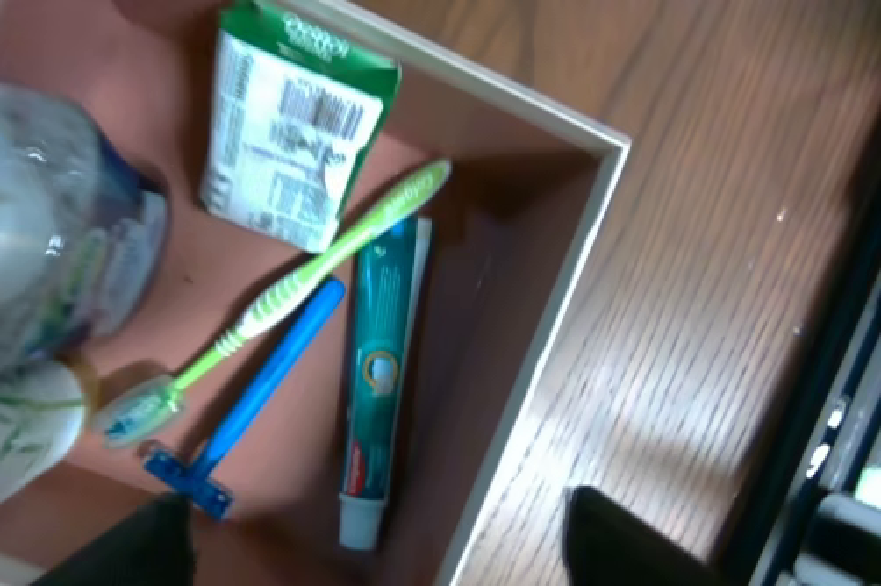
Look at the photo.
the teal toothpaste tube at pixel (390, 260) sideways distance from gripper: Right 1.1 cm
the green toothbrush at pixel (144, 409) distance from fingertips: 16.3 cm
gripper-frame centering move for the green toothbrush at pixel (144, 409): Left 9.0 cm and down 6.4 cm
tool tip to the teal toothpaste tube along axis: 16.4 cm
